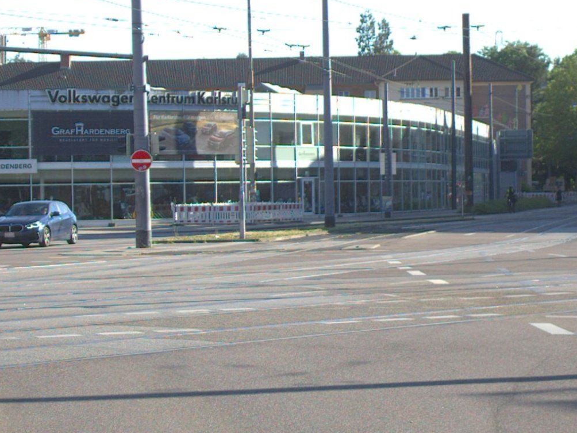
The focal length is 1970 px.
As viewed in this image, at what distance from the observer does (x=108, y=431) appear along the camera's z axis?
13115 millimetres

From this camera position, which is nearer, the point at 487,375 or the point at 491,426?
the point at 491,426

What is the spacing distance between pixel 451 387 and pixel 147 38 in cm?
3947

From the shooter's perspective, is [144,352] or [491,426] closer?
[491,426]

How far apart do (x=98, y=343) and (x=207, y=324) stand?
11.0ft

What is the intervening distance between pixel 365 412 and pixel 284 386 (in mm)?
1796

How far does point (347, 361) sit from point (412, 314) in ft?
20.2

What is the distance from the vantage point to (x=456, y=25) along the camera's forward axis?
49.2m

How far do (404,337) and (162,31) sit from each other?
117 ft

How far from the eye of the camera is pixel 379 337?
2071cm

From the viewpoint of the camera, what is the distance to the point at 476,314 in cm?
2403

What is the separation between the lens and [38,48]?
182 ft

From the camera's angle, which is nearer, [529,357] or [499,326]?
[529,357]

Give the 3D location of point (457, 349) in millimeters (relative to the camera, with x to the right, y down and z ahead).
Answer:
(1659, 1302, 19413)

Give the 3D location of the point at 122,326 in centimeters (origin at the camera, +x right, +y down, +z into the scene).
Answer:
(-193, 127, 2278)

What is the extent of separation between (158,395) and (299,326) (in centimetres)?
716

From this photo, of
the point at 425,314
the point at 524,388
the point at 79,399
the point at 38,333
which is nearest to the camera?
the point at 79,399

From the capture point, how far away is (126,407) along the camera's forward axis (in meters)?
14.6

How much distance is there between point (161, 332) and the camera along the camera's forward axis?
2177 cm

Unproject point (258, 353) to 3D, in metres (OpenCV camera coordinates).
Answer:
(-0.29, 1.32, 19.10)

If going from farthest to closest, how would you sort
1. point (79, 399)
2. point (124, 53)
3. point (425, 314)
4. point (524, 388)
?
point (124, 53) → point (425, 314) → point (524, 388) → point (79, 399)

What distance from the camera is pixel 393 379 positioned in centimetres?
1679

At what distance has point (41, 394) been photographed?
49.8 ft
